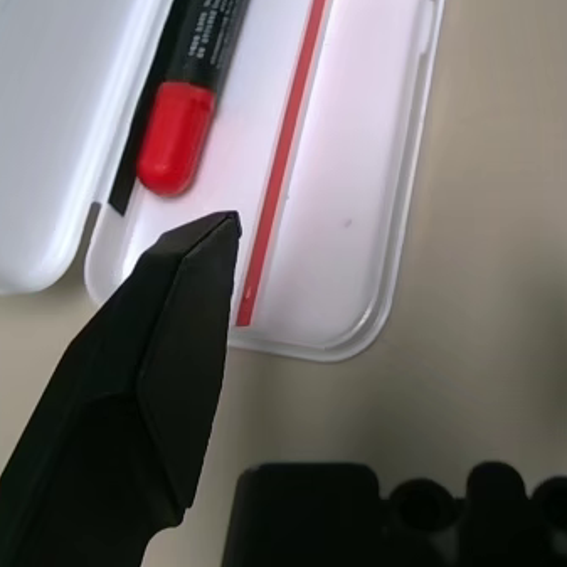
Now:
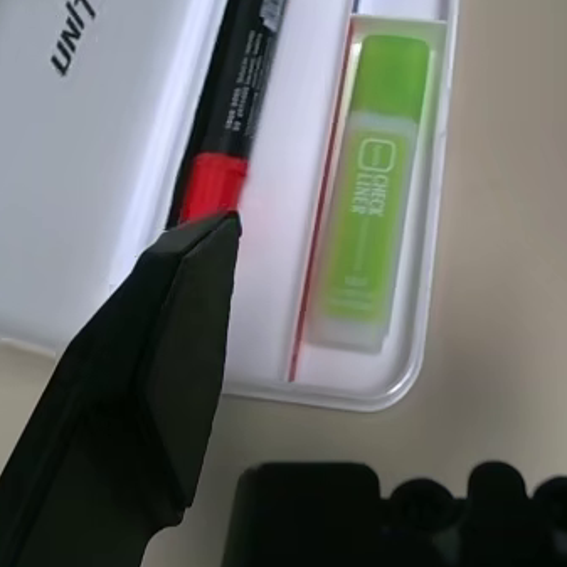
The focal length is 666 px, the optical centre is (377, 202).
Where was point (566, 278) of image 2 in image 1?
[565, 214]
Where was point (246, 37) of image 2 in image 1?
out of view
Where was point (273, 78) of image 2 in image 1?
[251, 2]
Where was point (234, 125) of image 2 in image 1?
[198, 51]
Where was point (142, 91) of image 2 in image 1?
[100, 18]
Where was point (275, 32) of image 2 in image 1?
out of view
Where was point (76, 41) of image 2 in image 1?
out of view
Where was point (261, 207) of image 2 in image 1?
[229, 140]
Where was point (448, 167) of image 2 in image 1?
[437, 92]
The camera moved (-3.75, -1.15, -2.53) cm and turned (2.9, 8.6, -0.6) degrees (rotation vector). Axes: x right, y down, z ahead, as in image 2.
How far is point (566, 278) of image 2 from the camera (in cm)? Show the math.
Same point in image 1: (565, 214)
Lens distortion: small
Corrected for the turn = (565, 214) rotated by (-2.9, -8.6, 0.6) degrees = (461, 248)
Disparity in x = 461 - 566 = -105 px
Pixels from centre = 461 - 377 = 84 px
Depth = (focal length * move right - pixels from centre * move ahead) / disparity = (666 * (-3.75) - 84 * (-2.53)) / (-105) = (-2497.5 - (-212.52)) / (-105) = -2284.98 / (-105) = 21.8 cm
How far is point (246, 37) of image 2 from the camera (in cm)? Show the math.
Same point in image 1: out of view, so can't triangulate
Estimated depth: about 23.8 cm
